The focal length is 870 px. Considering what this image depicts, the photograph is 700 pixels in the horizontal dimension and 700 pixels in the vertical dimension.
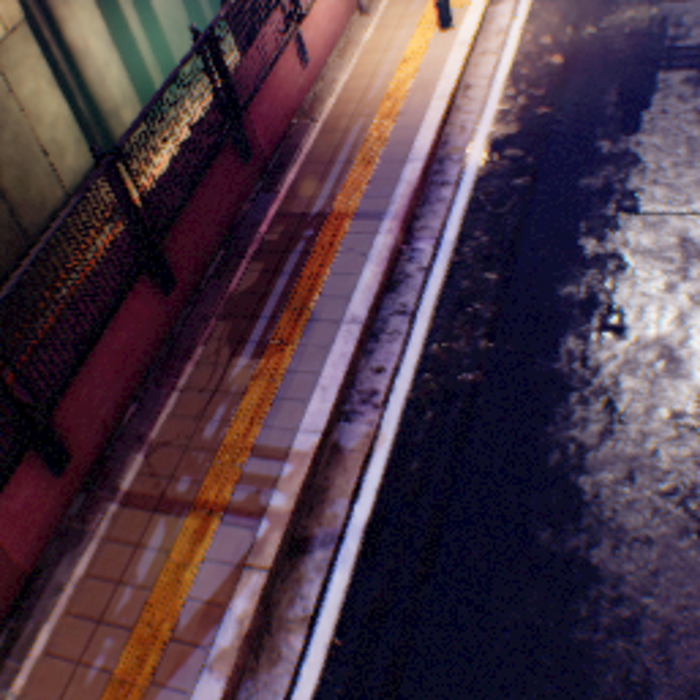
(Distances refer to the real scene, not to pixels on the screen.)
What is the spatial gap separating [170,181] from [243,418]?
3064 mm

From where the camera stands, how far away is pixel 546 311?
8.69m

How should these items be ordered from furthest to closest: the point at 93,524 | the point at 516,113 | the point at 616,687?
the point at 516,113 > the point at 93,524 > the point at 616,687

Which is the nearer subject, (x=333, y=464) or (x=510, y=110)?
(x=333, y=464)

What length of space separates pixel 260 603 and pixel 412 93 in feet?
24.0

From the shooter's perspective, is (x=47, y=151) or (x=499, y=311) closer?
(x=499, y=311)

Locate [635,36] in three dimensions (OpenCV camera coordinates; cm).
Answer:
(380, -426, 1169)

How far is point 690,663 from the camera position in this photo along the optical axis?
246 inches

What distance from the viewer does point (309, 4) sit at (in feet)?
38.3

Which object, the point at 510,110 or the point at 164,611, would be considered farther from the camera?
the point at 510,110

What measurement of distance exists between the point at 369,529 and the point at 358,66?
24.9 ft

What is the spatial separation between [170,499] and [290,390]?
4.98 ft

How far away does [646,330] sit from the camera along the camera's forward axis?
8.25 meters

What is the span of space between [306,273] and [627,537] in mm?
4315

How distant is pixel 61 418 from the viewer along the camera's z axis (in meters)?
7.79

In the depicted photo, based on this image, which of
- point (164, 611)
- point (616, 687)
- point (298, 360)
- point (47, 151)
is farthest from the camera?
point (47, 151)

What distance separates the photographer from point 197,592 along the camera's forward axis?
7.18 metres

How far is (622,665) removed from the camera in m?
6.33

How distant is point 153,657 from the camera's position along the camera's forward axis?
686 cm

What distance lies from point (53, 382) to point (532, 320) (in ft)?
15.0

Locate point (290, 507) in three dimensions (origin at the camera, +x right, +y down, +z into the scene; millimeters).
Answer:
(-541, 1298, 7534)

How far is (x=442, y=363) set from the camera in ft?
28.0

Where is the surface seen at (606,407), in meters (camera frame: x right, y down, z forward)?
(2.16, 0.44, 7.78)
